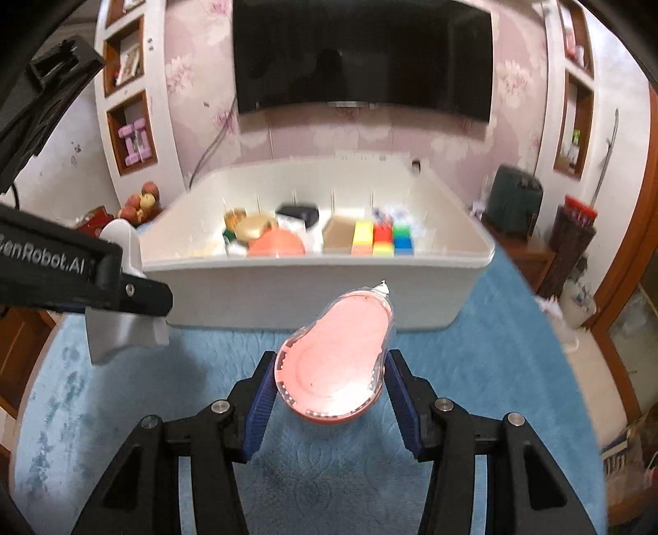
Question: Which is closer to where the photo was taken from, the spot at pixel 337,325 or the spot at pixel 256,92?
Answer: Closer: the spot at pixel 337,325

Question: Which is closer to where the photo was taken from, the spot at pixel 333,452 or the spot at pixel 361,231?
Answer: Closer: the spot at pixel 333,452

Question: Which is closer to where the photo was taken from, the spot at pixel 305,330 or the spot at pixel 252,127?
Answer: Closer: the spot at pixel 305,330

Question: Say the depth of the spot at pixel 547,252. [cm]
Answer: I'd estimate 84.6 cm.

